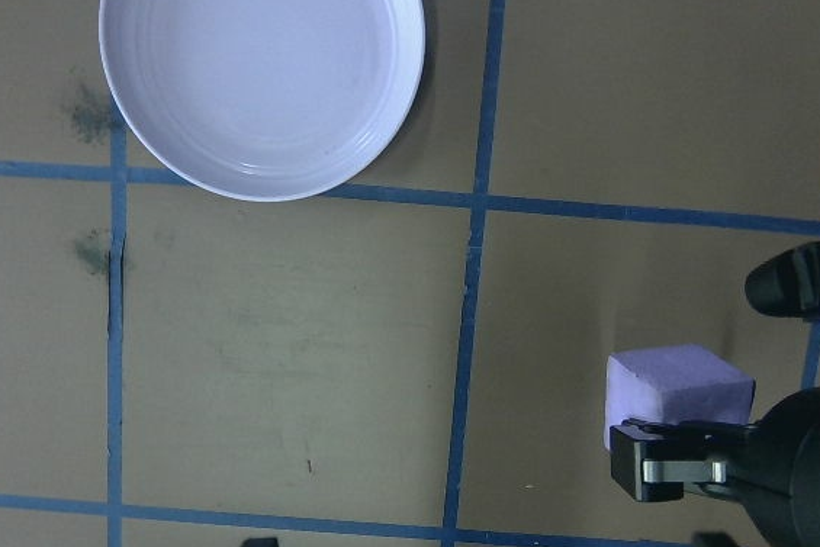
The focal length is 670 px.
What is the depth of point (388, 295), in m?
0.457
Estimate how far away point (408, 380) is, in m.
0.466
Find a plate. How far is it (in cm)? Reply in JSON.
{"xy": [264, 76], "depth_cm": 43.2}
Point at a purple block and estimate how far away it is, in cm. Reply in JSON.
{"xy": [671, 383], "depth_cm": 34.9}
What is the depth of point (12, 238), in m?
0.450
